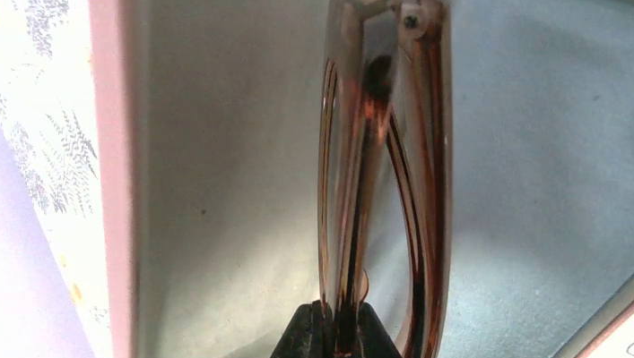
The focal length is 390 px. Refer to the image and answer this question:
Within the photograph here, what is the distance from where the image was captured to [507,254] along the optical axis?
0.110 m

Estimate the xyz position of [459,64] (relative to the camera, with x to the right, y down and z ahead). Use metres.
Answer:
(0.039, -0.031, 0.105)

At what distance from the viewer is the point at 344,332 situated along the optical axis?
0.272 ft

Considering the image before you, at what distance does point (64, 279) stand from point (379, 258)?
44.6cm

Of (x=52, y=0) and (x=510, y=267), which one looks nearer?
(x=510, y=267)

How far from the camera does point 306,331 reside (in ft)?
0.247

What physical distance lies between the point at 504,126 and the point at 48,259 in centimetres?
54.9

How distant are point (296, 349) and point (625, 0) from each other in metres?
0.097

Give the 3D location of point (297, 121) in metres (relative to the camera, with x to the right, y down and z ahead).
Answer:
(-0.005, -0.015, 0.103)

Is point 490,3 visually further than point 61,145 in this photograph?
No

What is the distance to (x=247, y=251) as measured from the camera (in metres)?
0.120

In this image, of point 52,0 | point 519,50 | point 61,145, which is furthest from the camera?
point 61,145

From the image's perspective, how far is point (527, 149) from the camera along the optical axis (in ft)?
0.326

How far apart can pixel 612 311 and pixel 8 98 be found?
0.494m

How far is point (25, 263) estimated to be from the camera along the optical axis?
467mm

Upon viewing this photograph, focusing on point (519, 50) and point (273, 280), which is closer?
point (519, 50)

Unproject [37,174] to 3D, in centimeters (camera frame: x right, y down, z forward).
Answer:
(-28.1, -0.5, 39.5)

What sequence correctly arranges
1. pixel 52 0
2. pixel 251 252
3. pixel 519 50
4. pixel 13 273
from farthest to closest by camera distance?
pixel 13 273, pixel 52 0, pixel 251 252, pixel 519 50

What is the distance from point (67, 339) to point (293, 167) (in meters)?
0.513

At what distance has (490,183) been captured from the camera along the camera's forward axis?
0.353 feet

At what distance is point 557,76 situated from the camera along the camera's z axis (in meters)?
0.091

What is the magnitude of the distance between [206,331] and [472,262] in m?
0.089

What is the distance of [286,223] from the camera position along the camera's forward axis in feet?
0.410
